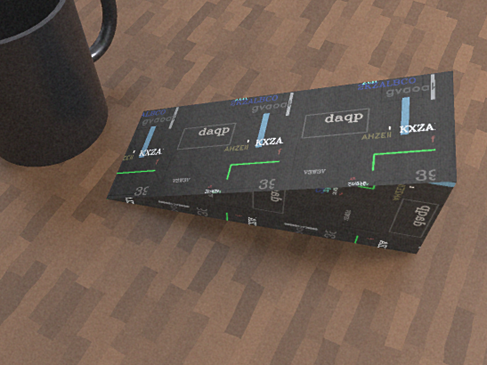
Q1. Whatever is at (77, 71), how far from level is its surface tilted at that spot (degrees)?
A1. approx. 90°

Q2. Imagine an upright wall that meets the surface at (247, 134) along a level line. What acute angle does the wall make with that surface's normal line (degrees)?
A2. approx. 22°

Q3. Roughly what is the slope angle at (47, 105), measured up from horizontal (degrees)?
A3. approx. 90°

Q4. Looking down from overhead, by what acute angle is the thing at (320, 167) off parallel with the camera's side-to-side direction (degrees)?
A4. approx. 12°

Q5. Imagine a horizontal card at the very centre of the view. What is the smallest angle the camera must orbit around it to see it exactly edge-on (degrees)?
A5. approx. 56°

